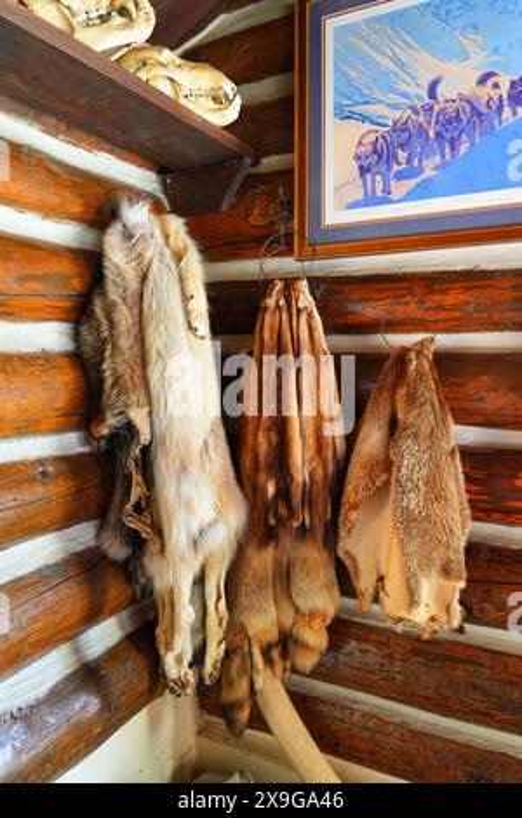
How far off is the fox pelt tail at pixel (249, 634) from whoever took this picture, in metres? A rough figure will do. -> 1.5
Quick one: the light cream fur at pixel (187, 448) or the metal hook at pixel (281, 239), which is farther out from the camera? -> metal hook
What distance is the animal skull at pixel (185, 82) from the camera at, in metres? A rough figure will do. -> 1.5
How far is the metal hook at pixel (281, 239) from the light cream fur at pixel (187, 448), in metres? A rough figure will do. -> 0.6
Camera distance of the spot at (364, 470), in metres? A rough figure will do. -> 1.5
